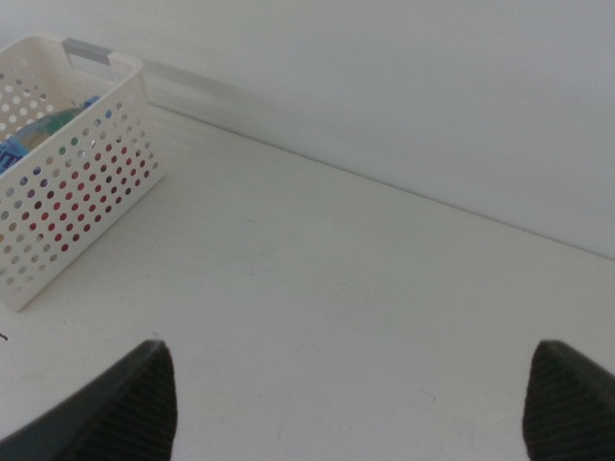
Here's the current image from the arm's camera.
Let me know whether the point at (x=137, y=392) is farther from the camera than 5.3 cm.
yep
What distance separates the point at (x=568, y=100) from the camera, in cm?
I'd estimate 46.9 cm.
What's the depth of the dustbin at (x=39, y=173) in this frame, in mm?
The depth is 533 mm.
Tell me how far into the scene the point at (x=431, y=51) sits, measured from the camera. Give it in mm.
The camera is 504 mm from the point at (x=431, y=51).
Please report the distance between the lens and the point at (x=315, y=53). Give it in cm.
It's about 57.4 cm away.
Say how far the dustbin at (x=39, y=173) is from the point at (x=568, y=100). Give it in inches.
18.2 in or so.
